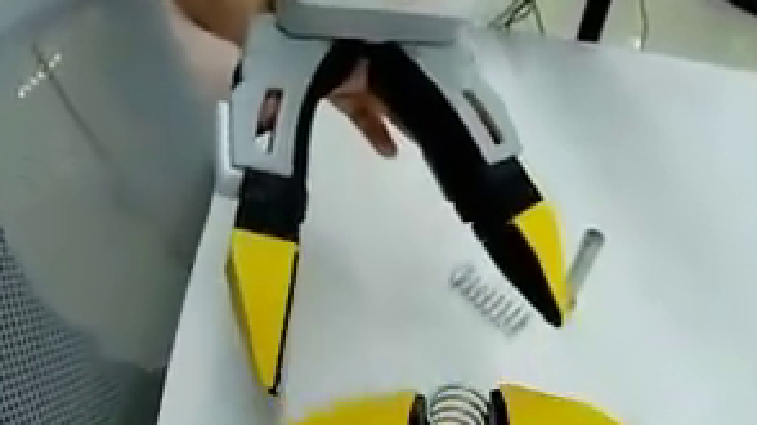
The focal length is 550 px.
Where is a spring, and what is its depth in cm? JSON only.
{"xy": [500, 307], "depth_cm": 30.0}
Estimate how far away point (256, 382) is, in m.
0.240
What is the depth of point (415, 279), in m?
0.316
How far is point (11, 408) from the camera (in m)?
0.158
